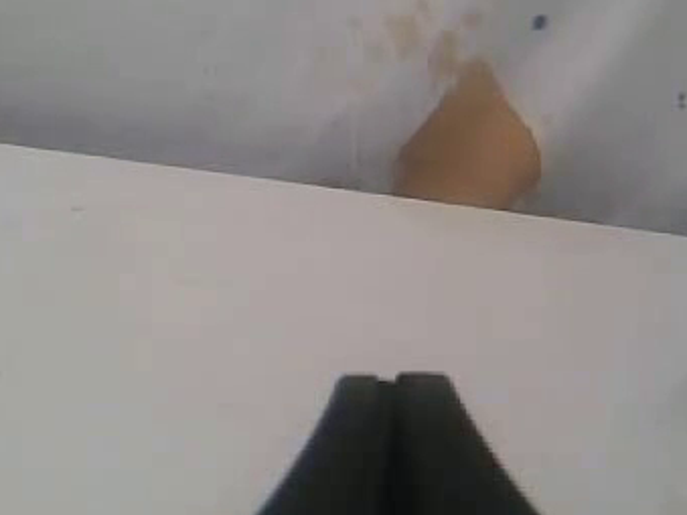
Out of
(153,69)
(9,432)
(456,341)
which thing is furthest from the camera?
(153,69)

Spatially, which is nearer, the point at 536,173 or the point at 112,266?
the point at 112,266

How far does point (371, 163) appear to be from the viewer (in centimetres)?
65.4

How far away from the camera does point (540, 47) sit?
60.2cm

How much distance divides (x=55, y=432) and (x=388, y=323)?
0.170m

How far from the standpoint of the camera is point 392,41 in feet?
1.979

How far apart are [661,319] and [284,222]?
218mm

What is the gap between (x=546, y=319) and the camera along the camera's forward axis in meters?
0.531

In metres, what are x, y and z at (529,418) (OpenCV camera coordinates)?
(0.087, 0.074, 0.470)

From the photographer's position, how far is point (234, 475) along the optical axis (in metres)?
0.413

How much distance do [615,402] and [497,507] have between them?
42.4cm

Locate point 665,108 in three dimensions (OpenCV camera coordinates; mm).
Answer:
(204, -94, 622)

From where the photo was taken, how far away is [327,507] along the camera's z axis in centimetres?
8.7

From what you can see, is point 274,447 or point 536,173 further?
point 536,173

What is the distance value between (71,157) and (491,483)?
0.565 meters

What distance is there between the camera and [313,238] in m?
0.572

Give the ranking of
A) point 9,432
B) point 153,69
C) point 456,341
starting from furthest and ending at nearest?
point 153,69 → point 456,341 → point 9,432

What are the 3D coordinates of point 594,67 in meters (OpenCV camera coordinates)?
(0.156, -0.117, 0.608)

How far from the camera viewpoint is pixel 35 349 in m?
0.462

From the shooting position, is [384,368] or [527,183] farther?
[527,183]

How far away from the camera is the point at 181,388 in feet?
1.482

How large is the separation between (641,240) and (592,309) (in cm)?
9.3

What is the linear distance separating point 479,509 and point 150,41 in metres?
0.562
